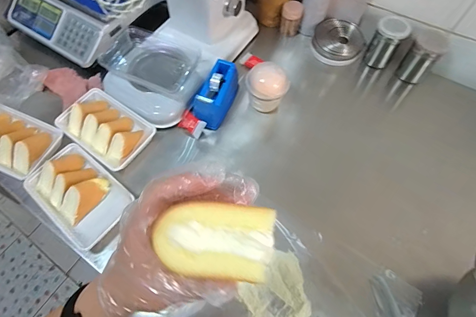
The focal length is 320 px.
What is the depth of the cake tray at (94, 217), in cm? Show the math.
Opposite edges: (44, 163), (113, 228)
True size ≈ 18.8 cm
Apparent size = √((113 − 44)² + (228 − 163)²) = 95 px
Distance from the camera = focal length × true size ÷ apparent size = 320 × 18.8 ÷ 95 = 63.3 cm
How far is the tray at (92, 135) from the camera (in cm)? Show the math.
Opposite edges: (76, 101), (139, 153)
True size ≈ 18.4 cm
Apparent size = √((139 − 76)² + (153 − 101)²) = 82 px
Distance from the camera = focal length × true size ÷ apparent size = 320 × 18.4 ÷ 82 = 71.8 cm
